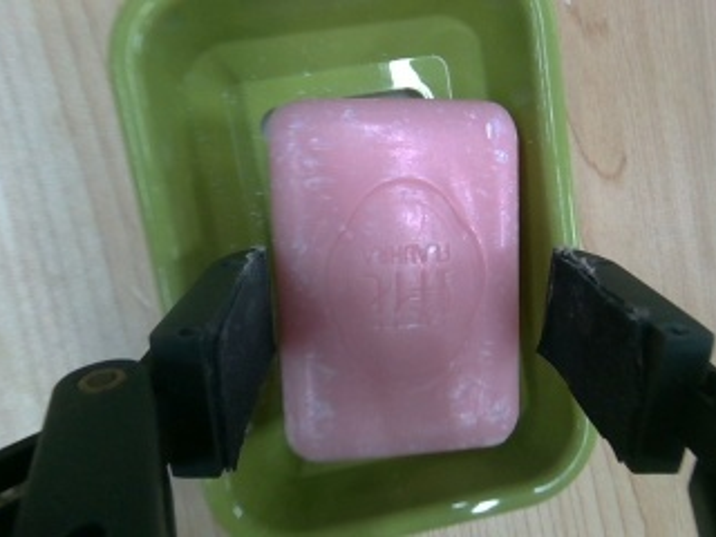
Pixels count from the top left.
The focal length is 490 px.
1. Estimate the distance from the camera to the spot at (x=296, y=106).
0.093 metres.
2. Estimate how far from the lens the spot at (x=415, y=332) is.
0.097 metres.
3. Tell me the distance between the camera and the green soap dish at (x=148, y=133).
0.097 metres.
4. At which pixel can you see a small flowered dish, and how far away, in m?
Can't see any small flowered dish.
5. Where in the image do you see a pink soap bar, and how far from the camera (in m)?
(x=394, y=280), 0.088 metres
